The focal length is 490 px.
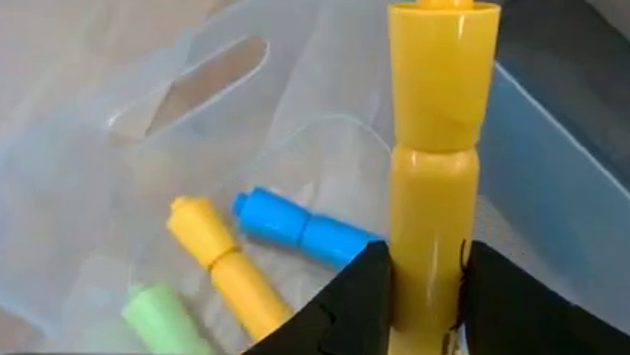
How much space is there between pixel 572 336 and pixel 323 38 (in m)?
0.146

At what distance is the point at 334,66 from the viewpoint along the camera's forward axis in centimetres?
20.1

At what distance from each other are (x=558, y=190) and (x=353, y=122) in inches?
3.74

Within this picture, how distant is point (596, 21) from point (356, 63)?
141 mm

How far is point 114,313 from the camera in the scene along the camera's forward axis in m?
0.190

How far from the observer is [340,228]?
0.608 feet

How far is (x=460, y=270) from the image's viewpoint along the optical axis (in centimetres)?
8.9

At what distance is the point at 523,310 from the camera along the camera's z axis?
0.226ft

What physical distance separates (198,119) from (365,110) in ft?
0.260

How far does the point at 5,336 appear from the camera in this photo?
188 mm

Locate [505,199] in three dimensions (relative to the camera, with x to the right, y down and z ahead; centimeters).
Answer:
(8.1, 1.0, 19.8)

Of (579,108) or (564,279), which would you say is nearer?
(564,279)

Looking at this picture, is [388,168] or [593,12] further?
[593,12]

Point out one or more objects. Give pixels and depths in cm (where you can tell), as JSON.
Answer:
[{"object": "clear plastic tray", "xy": [54, 208]}, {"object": "green marker", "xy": [168, 321], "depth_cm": 17.2}, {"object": "yellow marker", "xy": [434, 132], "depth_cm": 8.1}]

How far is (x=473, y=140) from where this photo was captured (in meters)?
0.083

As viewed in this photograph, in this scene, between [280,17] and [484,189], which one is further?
[484,189]

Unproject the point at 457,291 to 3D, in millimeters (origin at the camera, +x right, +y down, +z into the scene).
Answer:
(27, 22, 89)

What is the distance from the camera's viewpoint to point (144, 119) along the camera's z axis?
0.218m
